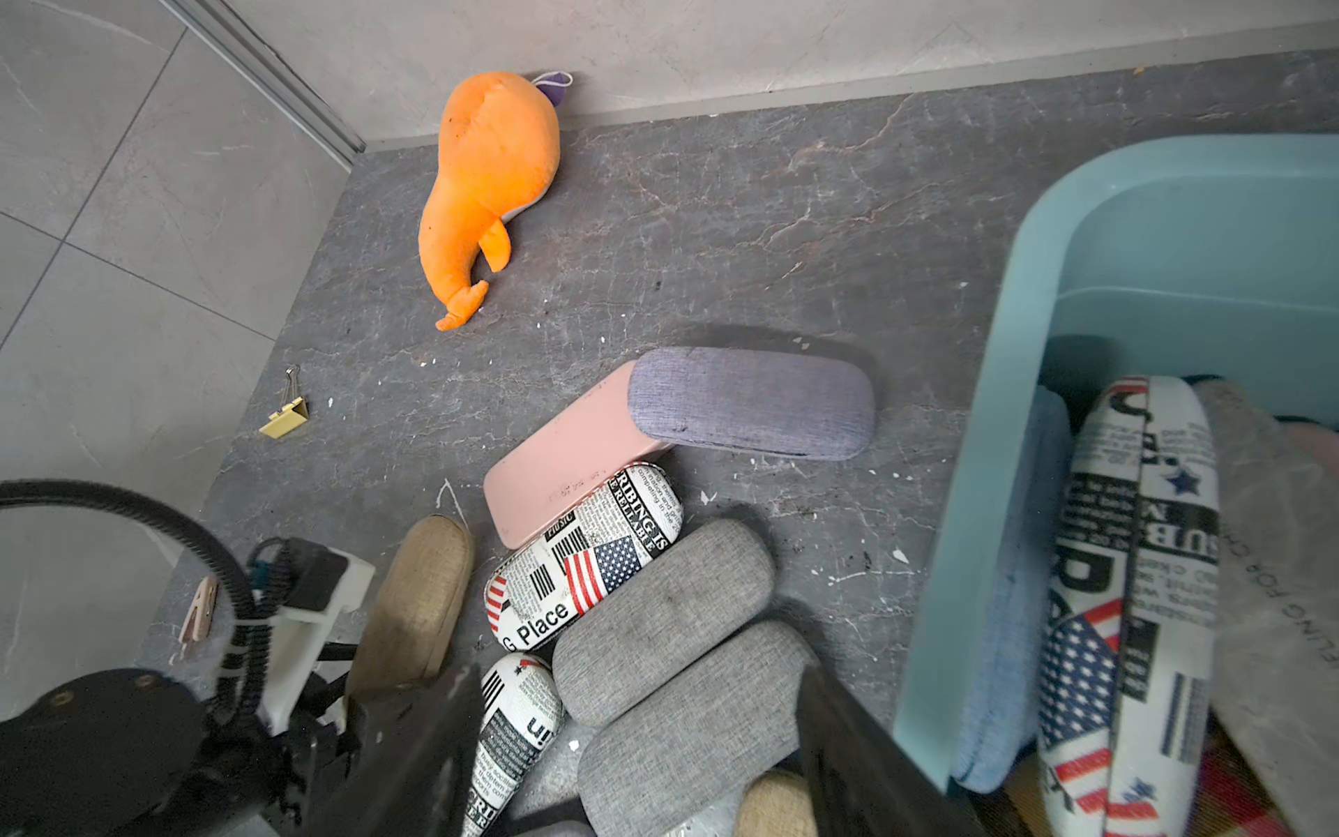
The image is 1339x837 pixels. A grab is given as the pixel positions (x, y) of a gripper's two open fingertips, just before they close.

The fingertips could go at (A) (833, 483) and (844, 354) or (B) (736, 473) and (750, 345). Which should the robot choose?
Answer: B

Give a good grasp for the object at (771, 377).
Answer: [[745, 472], [755, 346]]

